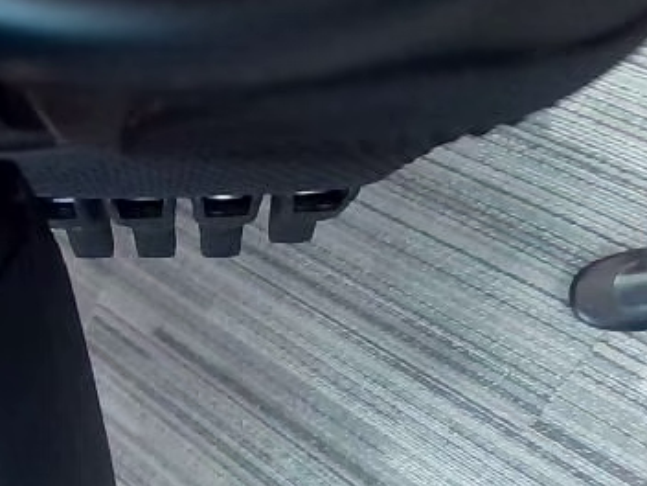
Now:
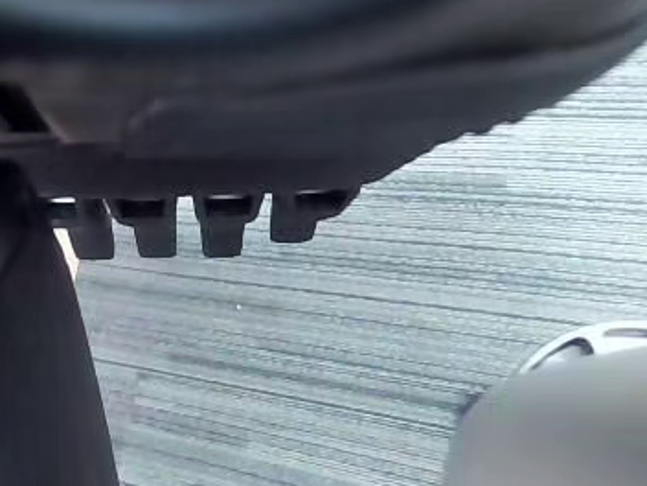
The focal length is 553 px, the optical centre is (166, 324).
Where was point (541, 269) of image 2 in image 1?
[534, 233]
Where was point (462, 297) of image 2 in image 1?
[447, 236]
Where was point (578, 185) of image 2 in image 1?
[614, 158]
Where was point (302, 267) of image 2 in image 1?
hidden
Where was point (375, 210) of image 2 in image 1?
hidden
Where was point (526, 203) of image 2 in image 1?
[554, 161]
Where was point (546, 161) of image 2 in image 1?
[596, 122]
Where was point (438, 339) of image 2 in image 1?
[408, 269]
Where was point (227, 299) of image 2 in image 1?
hidden
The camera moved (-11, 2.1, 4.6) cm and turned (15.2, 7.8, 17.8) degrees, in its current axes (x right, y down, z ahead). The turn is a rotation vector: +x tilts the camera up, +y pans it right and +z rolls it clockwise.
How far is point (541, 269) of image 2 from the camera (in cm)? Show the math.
In image 1: (534, 233)
Lens distortion: small
Corrected for the turn = (534, 233) rotated by (-15.2, -7.8, -17.8) degrees = (407, 293)
Parallax in x = 407 - 541 = -134 px
Pixels from centre = 407 - 166 = 241 px
Depth = (focal length * move right - pixels from centre * move ahead) / parallax = (553 * (-11) - 241 * 4.6) / (-134) = (-6083 - 1108.6) / (-134) = -7191.6 / (-134) = 53.7 cm
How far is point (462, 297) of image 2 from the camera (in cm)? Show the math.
In image 1: (447, 236)
Lens distortion: small
Corrected for the turn = (447, 236) rotated by (-15.2, -7.8, -17.8) degrees = (338, 318)
Parallax in x = 338 - 462 = -124 px
Pixels from centre = 338 - 166 = 172 px
Depth = (focal length * move right - pixels from centre * move ahead) / parallax = (553 * (-11) - 172 * 4.6) / (-124) = (-6083 - 791.2) / (-124) = -6874.2 / (-124) = 55.4 cm
